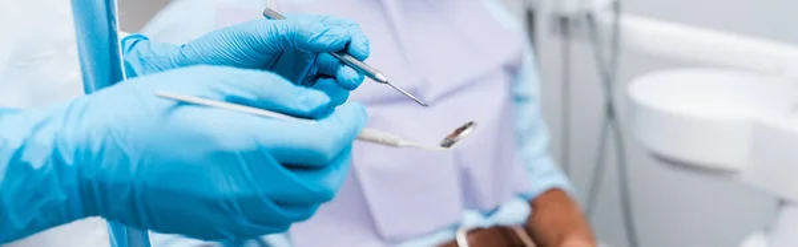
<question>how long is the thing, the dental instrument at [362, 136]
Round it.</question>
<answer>0.16 meters</answer>
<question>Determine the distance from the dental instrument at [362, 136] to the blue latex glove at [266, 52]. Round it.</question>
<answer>0.07 meters</answer>
